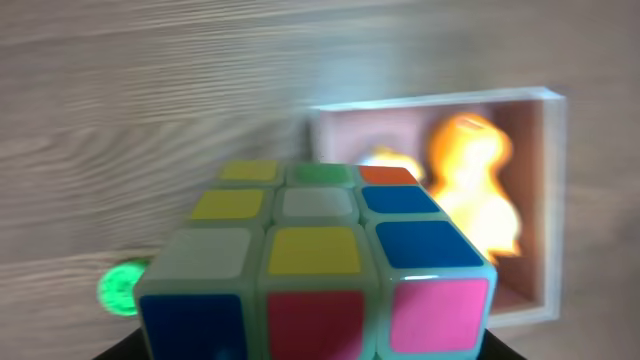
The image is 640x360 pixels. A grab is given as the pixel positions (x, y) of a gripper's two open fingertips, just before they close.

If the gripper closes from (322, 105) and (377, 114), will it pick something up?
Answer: No

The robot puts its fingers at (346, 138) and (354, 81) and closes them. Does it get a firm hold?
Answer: Yes

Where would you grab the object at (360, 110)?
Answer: [[359, 93], [363, 123]]

